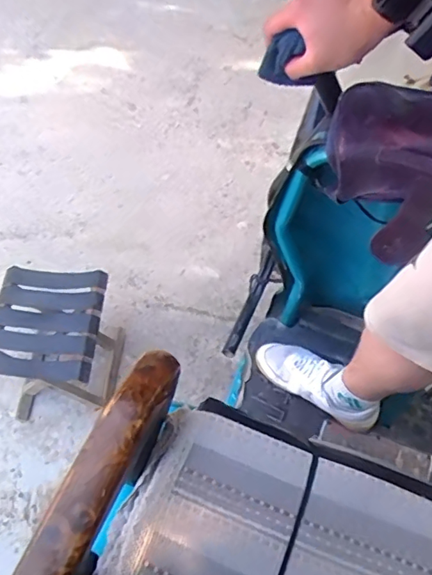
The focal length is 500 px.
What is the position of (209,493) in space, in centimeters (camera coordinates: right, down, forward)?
(-0.7, 24.1, 57.1)

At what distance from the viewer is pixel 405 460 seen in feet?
3.29

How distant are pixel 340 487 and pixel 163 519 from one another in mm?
216

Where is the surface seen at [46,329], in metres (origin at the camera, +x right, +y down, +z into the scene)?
(-0.382, 0.094, 1.108)

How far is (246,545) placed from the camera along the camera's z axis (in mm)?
549

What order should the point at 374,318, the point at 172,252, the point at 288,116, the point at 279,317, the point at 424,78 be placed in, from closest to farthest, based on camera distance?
the point at 374,318 → the point at 424,78 → the point at 279,317 → the point at 172,252 → the point at 288,116

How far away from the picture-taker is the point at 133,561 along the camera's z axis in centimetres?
52.6

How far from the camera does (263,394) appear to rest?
104.9cm

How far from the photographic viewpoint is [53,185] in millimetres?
1627

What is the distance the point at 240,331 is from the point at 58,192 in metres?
0.83

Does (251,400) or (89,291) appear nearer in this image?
(251,400)

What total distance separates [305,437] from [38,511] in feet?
2.18

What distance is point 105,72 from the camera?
185.1cm

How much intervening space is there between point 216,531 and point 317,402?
19.18 inches

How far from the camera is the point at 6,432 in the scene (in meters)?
1.22

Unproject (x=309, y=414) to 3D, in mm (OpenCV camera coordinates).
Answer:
(192, 263, 1025)

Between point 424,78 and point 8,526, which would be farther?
point 8,526

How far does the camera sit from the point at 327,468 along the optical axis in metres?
0.61

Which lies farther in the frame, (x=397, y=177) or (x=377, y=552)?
(x=397, y=177)

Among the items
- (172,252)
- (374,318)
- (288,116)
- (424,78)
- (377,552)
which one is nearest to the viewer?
(377,552)

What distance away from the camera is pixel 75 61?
1.79 meters

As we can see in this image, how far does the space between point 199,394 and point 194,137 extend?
0.94 m

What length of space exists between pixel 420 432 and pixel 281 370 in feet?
1.02
